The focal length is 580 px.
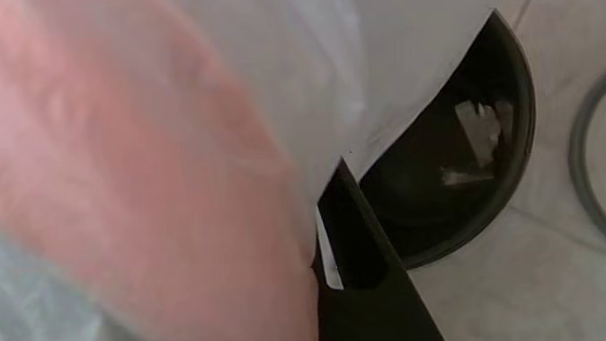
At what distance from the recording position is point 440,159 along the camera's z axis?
0.648 metres

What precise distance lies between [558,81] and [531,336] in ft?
0.917

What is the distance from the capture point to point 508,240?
2.250 ft

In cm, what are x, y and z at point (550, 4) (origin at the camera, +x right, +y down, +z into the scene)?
(27.5, -18.7, 68.2)

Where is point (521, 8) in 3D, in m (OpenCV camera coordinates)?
(0.248, -0.187, 0.693)

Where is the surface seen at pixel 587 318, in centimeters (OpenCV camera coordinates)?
(29.2, 15.3, 65.7)

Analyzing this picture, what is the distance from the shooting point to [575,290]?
66.2 centimetres

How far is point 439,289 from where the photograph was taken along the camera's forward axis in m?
0.706

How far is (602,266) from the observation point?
2.149 feet

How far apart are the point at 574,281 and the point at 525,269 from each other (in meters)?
0.047

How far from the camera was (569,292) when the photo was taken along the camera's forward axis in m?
0.664

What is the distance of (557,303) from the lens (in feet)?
2.188

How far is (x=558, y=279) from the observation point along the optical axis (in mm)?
667

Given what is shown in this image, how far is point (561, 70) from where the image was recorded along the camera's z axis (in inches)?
26.59
